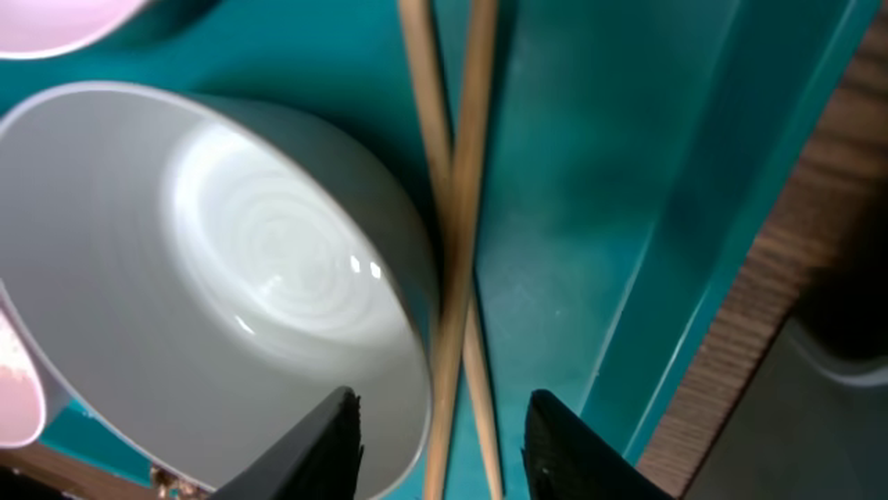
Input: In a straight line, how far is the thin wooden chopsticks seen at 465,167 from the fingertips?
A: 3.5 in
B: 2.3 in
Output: B
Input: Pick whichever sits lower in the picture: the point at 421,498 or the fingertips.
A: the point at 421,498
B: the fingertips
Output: A
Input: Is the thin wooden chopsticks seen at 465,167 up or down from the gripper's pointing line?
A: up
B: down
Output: A
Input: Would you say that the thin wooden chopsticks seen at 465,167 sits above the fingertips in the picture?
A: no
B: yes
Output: B
